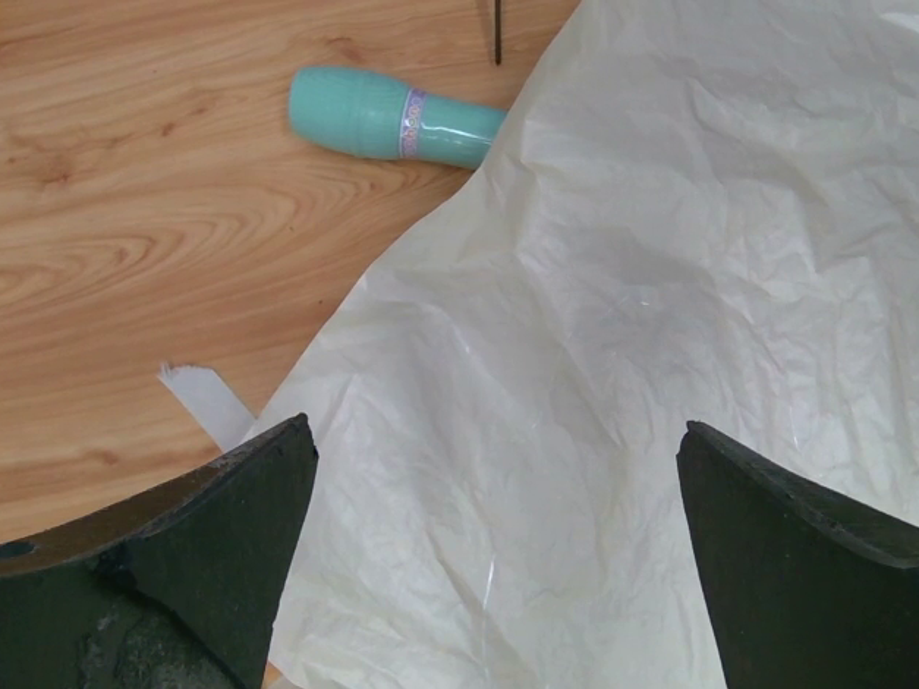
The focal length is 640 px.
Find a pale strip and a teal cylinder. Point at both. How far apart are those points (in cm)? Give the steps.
Pale strip: pixel (205, 403), depth ≈ 35.0 cm
Teal cylinder: pixel (390, 118), depth ≈ 32.7 cm
Difference in the image plane ≈ 18.4 cm
Depth difference = 35.0 - 32.7 = 2.3 cm
Distance = √(difference in the image plane² + depth difference²) = √(18.4² + 2.3²) = 18.5 cm
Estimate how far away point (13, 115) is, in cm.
36.5
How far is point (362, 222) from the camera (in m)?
0.36
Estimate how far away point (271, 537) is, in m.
0.12
